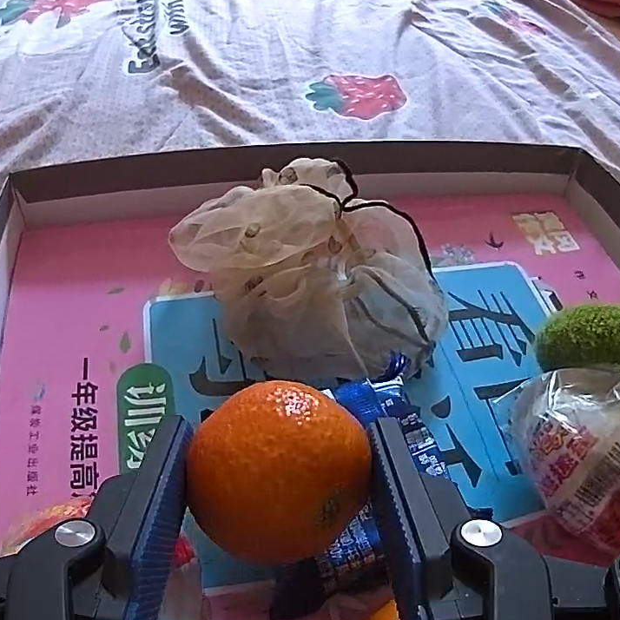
Do you know how wide the orange near x=280, y=463 is? (in cm) Return JSON.

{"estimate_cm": 3.5}

